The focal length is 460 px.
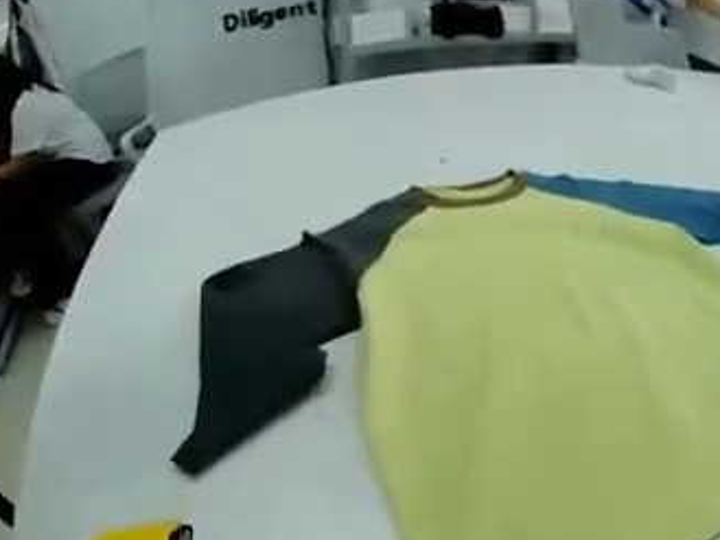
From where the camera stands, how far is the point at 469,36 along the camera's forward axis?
6.686 ft

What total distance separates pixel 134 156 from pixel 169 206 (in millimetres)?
1357

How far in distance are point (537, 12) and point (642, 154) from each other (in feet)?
6.656

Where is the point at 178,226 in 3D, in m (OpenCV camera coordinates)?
(-0.230, -0.058, 0.551)

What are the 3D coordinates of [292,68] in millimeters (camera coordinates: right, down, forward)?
(-434, -1147, 2485)

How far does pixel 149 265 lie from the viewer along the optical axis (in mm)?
484

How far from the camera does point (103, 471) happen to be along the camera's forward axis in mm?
270

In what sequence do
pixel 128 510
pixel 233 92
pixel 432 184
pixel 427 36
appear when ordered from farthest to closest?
pixel 233 92 > pixel 427 36 > pixel 432 184 > pixel 128 510

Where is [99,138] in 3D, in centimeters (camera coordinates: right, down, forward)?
(-113.7, -57.1, 170.8)

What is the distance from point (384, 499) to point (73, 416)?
0.880ft

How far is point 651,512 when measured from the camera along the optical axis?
0.183 metres

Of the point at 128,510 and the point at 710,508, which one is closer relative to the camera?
the point at 710,508

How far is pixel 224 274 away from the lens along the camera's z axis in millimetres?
401

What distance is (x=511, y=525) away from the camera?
0.199 meters

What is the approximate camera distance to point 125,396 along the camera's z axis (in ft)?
1.070

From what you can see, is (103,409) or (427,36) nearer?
(103,409)

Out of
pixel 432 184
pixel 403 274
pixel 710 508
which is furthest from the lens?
pixel 432 184

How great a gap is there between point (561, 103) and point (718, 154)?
320 mm

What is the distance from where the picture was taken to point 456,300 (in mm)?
346

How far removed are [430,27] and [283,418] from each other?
2196 millimetres

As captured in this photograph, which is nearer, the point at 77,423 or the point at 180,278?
the point at 77,423

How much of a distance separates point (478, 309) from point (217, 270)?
0.847 feet

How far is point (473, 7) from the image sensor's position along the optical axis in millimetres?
1987
